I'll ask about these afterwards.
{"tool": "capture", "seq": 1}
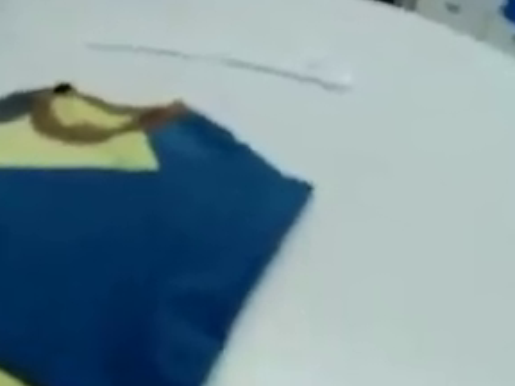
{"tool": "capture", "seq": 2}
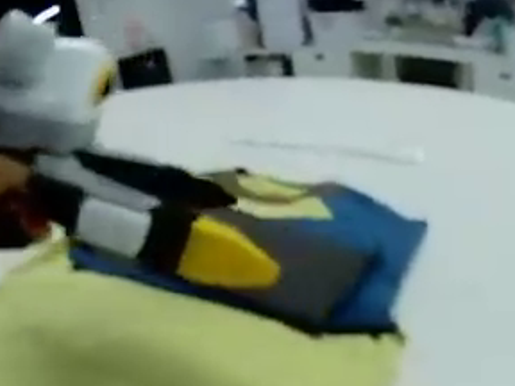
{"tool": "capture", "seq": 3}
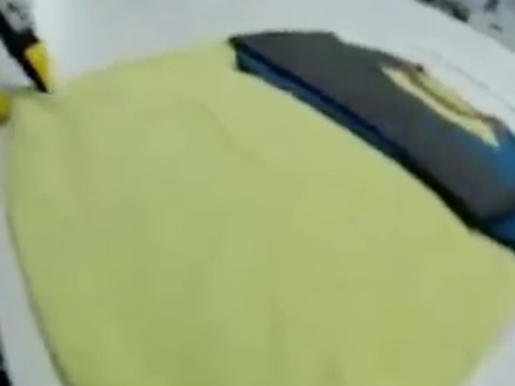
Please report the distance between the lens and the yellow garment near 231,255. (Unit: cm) 16.7
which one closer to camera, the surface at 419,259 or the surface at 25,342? surface at 25,342
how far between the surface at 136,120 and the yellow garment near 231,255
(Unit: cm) 13.6
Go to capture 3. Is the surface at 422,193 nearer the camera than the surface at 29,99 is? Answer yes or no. yes
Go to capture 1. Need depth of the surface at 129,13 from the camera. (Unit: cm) 53.3
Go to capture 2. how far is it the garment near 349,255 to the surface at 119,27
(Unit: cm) 313.4
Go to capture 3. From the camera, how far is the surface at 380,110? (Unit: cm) 29.3
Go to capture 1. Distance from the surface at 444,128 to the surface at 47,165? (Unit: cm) 32.1
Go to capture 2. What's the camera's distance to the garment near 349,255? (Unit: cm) 28.7
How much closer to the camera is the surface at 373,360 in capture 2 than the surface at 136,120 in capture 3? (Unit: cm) 5.2
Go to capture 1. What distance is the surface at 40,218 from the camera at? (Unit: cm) 17.5
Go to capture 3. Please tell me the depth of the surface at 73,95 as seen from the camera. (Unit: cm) 28.1
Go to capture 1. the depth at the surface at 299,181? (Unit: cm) 21.6
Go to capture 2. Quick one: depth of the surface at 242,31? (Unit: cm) 262.3
